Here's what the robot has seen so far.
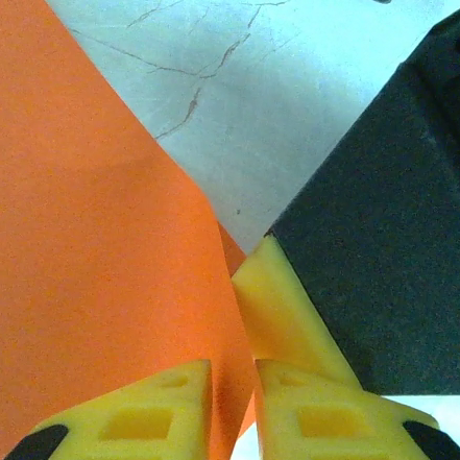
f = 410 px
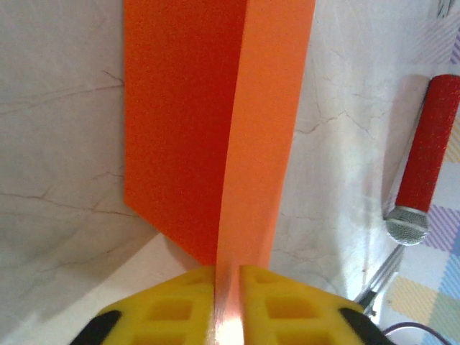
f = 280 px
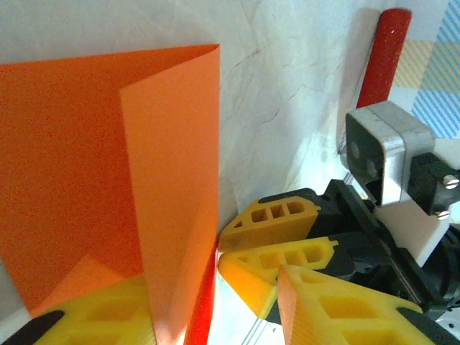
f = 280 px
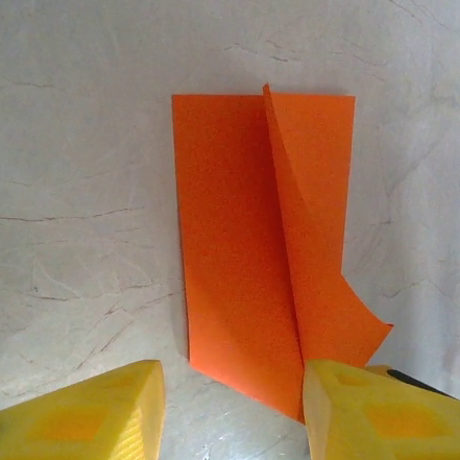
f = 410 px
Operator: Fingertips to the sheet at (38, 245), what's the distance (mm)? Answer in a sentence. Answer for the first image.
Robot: The distance from the fingertips to the sheet at (38, 245) is 67 mm.
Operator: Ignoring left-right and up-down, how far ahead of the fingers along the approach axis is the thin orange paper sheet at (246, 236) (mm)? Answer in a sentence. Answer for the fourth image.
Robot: Only counting the approach direction, the thin orange paper sheet at (246, 236) is forward of the fingertip plane by 73 mm.
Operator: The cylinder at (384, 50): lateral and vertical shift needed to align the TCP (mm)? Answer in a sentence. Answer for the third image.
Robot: In the plane normal to the approach direction, the tool must move to align with the cylinder at (384, 50) by 219 mm right and 56 mm up.
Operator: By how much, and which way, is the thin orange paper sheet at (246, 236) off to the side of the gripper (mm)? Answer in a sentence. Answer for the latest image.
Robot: To be in line with the thin orange paper sheet at (246, 236), the fingertips should slide 6 mm right.
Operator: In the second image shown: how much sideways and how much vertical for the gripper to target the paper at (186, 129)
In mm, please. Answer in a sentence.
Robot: Lining the jaws up with the paper at (186, 129) requires a translation of 11 mm left and 50 mm up.
